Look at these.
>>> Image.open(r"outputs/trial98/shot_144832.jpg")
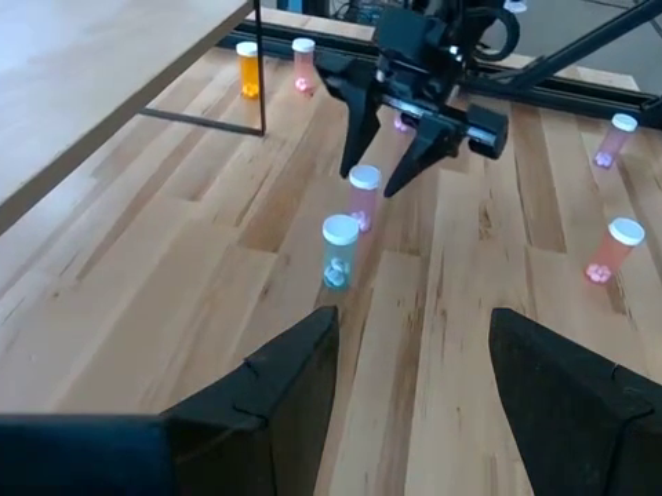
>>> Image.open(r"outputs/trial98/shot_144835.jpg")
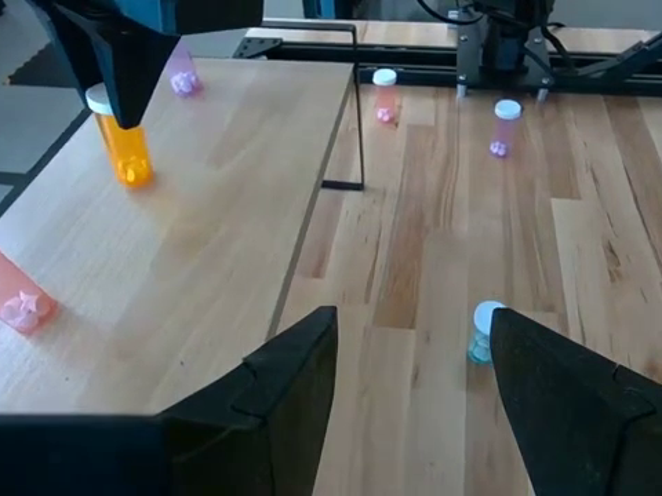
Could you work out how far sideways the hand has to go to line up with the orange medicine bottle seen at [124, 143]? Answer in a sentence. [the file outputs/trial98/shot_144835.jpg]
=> It comes to 176mm to the left.
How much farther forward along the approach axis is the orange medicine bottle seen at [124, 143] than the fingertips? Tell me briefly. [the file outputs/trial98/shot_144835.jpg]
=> Looks like 194mm.
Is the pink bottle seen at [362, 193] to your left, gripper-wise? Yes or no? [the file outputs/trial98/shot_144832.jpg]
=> Yes
